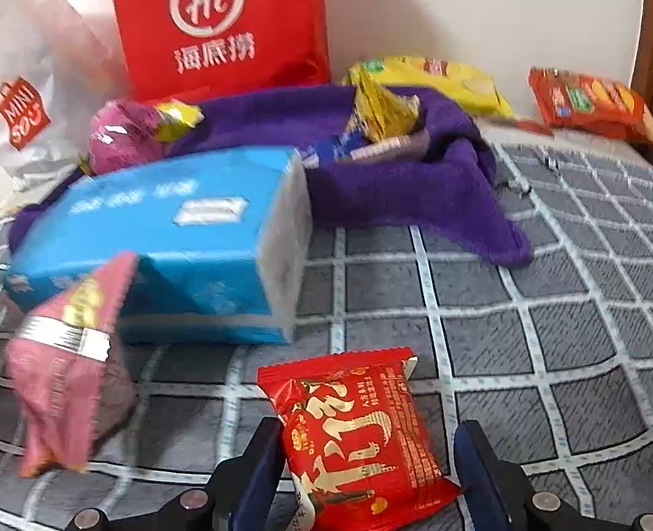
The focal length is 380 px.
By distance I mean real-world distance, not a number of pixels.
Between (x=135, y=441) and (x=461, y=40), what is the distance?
54.3cm

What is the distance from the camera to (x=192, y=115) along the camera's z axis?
0.261 m

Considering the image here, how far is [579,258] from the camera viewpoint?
173 millimetres

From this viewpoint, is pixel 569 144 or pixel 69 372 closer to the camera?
pixel 69 372

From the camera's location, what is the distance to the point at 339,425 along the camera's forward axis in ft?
0.315

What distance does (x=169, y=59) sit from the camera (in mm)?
364

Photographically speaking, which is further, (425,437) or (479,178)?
(479,178)

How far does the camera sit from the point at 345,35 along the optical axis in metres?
0.441

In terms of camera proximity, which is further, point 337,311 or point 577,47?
point 577,47

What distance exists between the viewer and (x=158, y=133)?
251mm

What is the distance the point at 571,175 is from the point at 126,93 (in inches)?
19.95

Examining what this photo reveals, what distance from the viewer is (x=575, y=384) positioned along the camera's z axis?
4.90 inches

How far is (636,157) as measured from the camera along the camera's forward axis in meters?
0.326

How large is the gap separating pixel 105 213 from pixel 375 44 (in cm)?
42.8

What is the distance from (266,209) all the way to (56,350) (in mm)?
91

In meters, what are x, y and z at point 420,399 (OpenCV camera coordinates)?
(0.035, 0.050, 0.133)

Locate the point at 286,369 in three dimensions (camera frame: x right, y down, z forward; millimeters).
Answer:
(-13, 33, 117)

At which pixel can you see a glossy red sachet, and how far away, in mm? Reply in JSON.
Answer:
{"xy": [357, 442], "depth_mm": 92}
